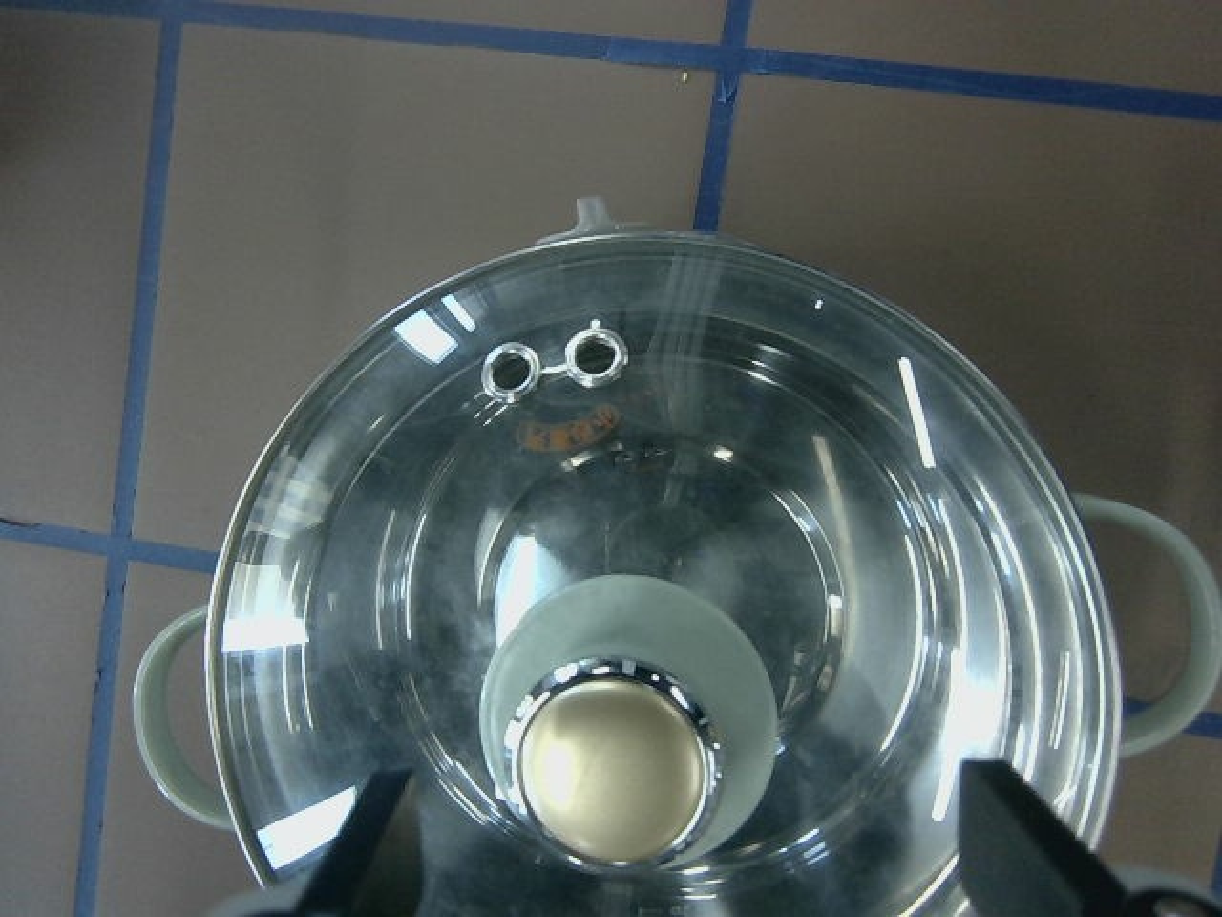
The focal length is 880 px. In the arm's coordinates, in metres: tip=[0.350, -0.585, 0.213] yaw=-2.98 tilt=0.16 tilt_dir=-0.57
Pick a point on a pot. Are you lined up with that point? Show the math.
Pot: at (711, 667)
Going straight down, the gripper lands at: (684, 765)
Error right in the picture ≈ 0.005 m
Error up in the picture ≈ 0.014 m
Picture right, in the arm's axes = (cos(yaw), sin(yaw)) = (cos(-2.98), sin(-2.98)) = (-0.987, -0.161)
Picture up, in the arm's axes = (-sin(yaw), cos(yaw)) = (0.161, -0.987)
Move = error right * picture right + error up * picture up = 0.005 * (-0.987, -0.161) + 0.014 * (0.161, -0.987) = (-0.003, -0.015) m
Goal = tip + move = (0.350, -0.585) + (-0.003, -0.015) = (0.347, -0.600) m
Distance to move = sqrt((-0.003)^2 + (-0.015)^2) = 0.015 m
Lined up (within 0.02 m)? 0.015 < 0.02, so yes
